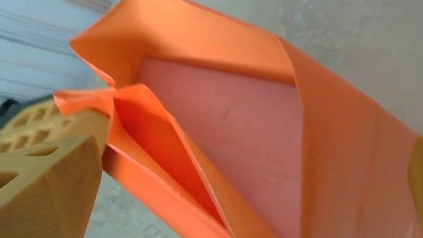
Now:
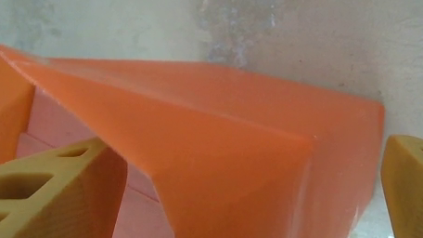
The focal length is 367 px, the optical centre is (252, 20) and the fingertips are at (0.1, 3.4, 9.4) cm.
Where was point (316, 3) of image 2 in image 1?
[371, 61]
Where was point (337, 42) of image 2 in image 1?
[389, 96]
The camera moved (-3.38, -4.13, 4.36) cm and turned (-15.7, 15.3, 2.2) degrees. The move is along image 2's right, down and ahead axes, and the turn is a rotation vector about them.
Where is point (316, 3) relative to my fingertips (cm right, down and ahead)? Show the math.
Match in image 1: (371, 61)
Lens distortion: small
With the camera's turn undone = (371, 61) rotated by (15.7, -15.3, -2.2) degrees = (269, -43)
Disparity in x = 269 - 316 = -47 px
Pixels from centre = 269 - 252 = 17 px
Depth = (focal length * move right - pixels from centre * move ahead) / disparity = (367 * (-3.38) - 17 * 4.36) / (-47) = (-1240.46 - 74.12) / (-47) = -1314.58 / (-47) = 28.0 cm
Right of the camera = (x - centre x) * depth / focal length = (316 - 252) * 28.0 / 367 = 4.9 cm
Down from the camera = (y - centre y) * depth / focal length = (3 - 20) * 28.0 / 367 = -1.3 cm
Offset = (right, down, depth) - fingertips = (4.9, -1.3, 28.0) - (0.1, 3.4, 9.4) = (4.8, -4.7, 18.6) cm
Would closing now pinch that exact spot? no
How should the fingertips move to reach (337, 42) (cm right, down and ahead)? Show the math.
Match in image 1: (389, 96)
Lens distortion: small
With the camera's turn undone = (389, 96) rotated by (15.7, -15.3, -2.2) degrees = (284, -11)
Disparity in x = 284 - 337 = -53 px
Pixels from centre = 284 - 252 = 32 px
Depth = (focal length * move right - pixels from centre * move ahead) / disparity = (367 * (-3.38) - 32 * 4.36) / (-53) = (-1240.46 - 139.52) / (-53) = -1379.98 / (-53) = 26.0 cm
Right of the camera = (x - centre x) * depth / focal length = (337 - 252) * 26.0 / 367 = 6.0 cm
Down from the camera = (y - centre y) * depth / focal length = (42 - 20) * 26.0 / 367 = 1.6 cm
Offset = (right, down, depth) - fingertips = (6.0, 1.6, 26.0) - (0.1, 3.4, 9.4) = (5.9, -1.8, 16.6) cm
Would closing now pinch that exact spot? no
